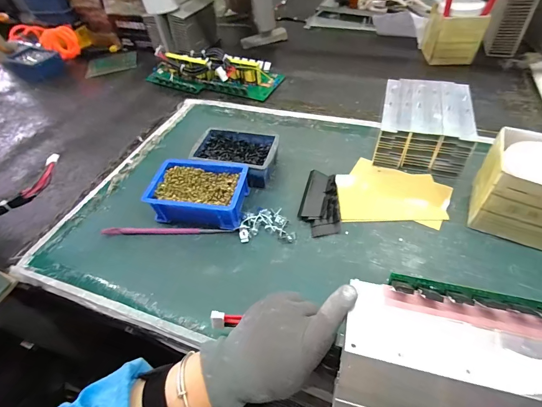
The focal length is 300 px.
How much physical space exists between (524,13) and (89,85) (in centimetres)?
109.9

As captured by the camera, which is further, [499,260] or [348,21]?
[348,21]

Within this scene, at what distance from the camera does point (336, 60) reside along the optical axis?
89.3 cm

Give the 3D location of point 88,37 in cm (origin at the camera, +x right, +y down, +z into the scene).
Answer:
(-61.7, -56.6, 101.8)

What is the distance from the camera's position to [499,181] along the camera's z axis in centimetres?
36.8

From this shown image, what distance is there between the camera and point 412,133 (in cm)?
47.0

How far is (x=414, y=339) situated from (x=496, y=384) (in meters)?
0.054

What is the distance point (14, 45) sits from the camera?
1025 millimetres

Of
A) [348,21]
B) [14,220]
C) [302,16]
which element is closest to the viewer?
[14,220]

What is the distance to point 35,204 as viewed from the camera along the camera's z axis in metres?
0.514

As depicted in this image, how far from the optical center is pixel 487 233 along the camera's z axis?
0.426 m

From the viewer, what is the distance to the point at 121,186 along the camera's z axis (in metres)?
0.553

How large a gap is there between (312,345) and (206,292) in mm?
185

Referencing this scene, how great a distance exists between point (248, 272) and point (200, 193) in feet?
0.503

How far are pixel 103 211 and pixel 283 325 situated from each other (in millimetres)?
385

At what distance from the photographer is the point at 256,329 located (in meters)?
0.289

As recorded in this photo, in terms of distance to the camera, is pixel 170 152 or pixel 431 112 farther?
pixel 170 152

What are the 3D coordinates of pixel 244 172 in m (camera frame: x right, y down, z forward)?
(-0.041, -0.050, 0.473)

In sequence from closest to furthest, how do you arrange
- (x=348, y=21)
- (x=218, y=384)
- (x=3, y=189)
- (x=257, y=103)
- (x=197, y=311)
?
1. (x=218, y=384)
2. (x=197, y=311)
3. (x=3, y=189)
4. (x=257, y=103)
5. (x=348, y=21)

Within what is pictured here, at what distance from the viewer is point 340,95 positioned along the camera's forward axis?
27.78 inches

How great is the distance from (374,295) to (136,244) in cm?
35.7

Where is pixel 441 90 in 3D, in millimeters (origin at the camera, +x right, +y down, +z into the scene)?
(312, -207, 532)

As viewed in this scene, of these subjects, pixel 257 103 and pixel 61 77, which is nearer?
pixel 257 103
